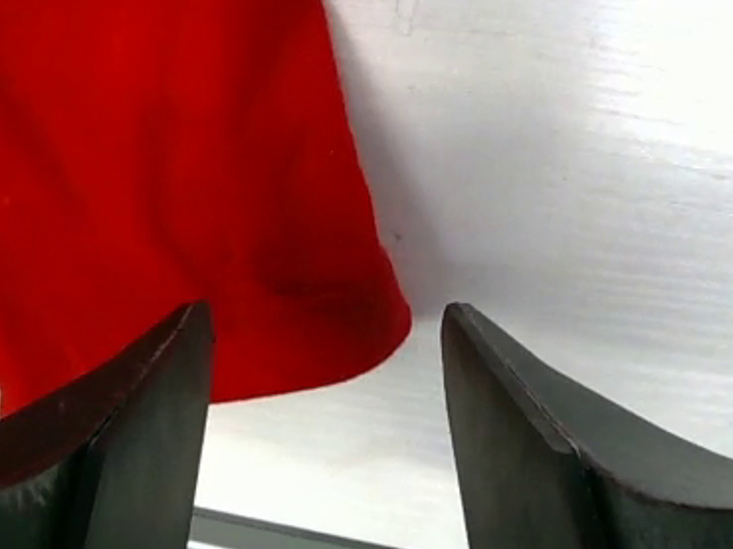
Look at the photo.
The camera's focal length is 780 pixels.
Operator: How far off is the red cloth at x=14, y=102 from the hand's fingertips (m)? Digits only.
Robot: 0.082
